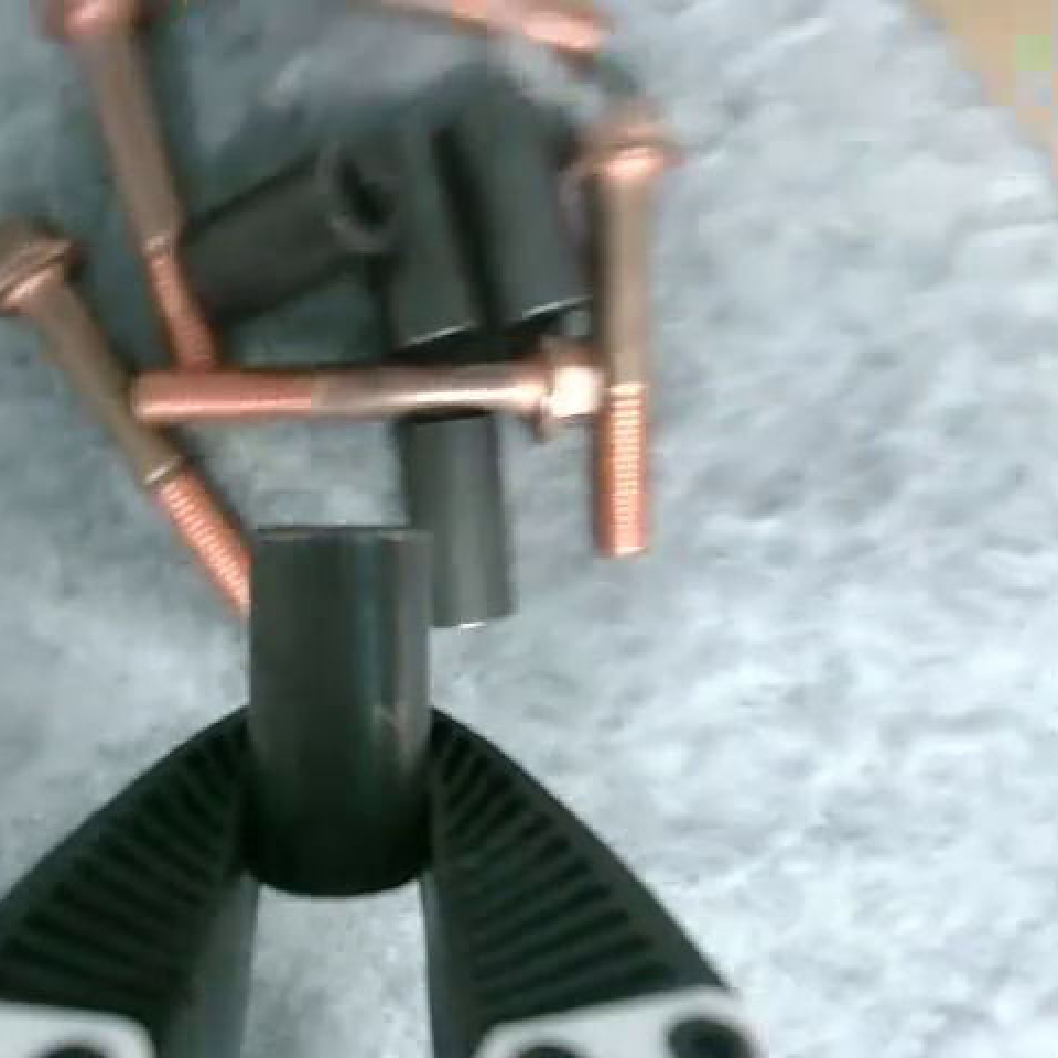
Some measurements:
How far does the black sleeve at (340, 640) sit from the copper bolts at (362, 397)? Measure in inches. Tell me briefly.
approx 2.6 inches

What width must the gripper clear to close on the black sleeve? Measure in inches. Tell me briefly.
Close to 0.8 inches.

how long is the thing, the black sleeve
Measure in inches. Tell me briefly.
I'd guess 1.5 inches.

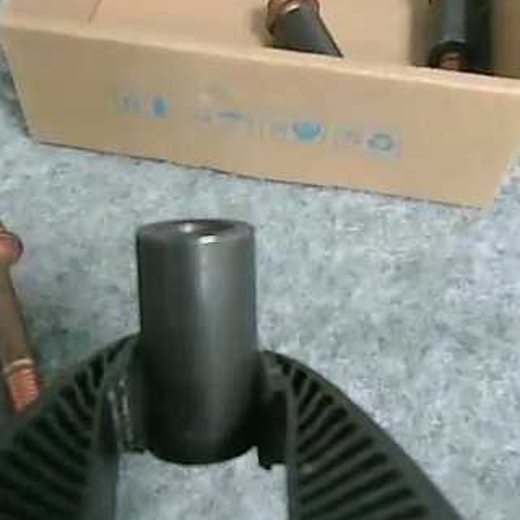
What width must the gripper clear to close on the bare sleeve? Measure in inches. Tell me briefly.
Close to 0.7 inches.

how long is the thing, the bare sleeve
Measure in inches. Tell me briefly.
I'd guess 1.5 inches.

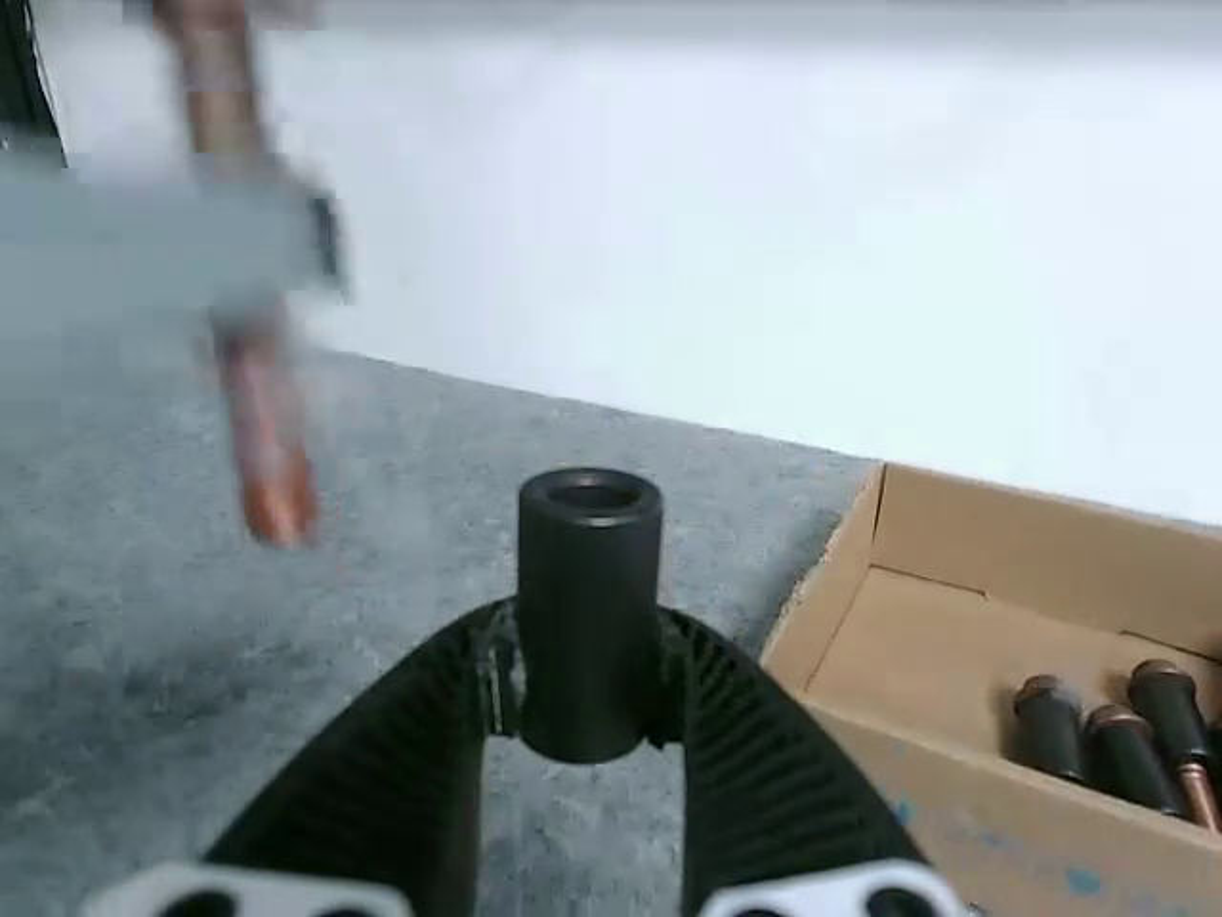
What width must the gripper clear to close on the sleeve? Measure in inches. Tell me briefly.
Close to 0.7 inches.

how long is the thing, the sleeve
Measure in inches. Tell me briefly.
I'd guess 1.5 inches.

